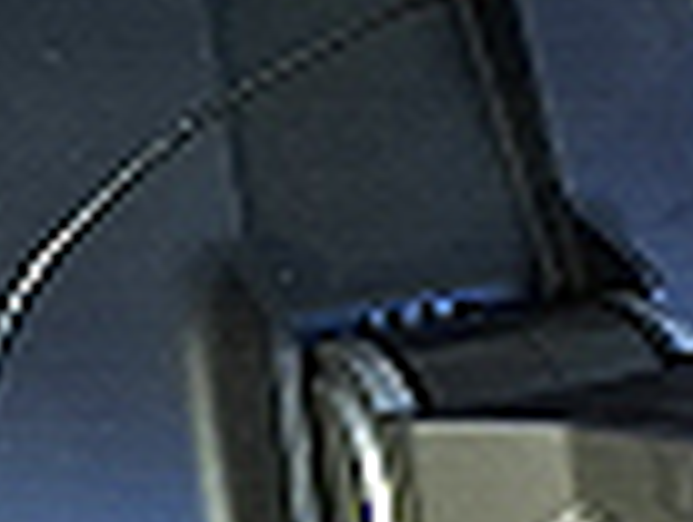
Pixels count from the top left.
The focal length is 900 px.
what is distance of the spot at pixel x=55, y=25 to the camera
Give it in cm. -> The spot at pixel x=55, y=25 appears at a camera distance of 42.9 centimetres.
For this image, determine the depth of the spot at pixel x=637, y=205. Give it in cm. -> Relative to the camera, the spot at pixel x=637, y=205 sits at a depth of 53.5 centimetres.
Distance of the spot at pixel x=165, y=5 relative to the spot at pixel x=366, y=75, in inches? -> The Euclidean distance from the spot at pixel x=366, y=75 to the spot at pixel x=165, y=5 measures 5.1 inches.
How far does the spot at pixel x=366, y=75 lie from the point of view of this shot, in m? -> The depth of the spot at pixel x=366, y=75 is 0.530 metres.
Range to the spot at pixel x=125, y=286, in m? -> The spot at pixel x=125, y=286 has a depth from the camera of 0.414 metres.
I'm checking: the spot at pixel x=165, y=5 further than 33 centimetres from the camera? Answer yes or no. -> yes
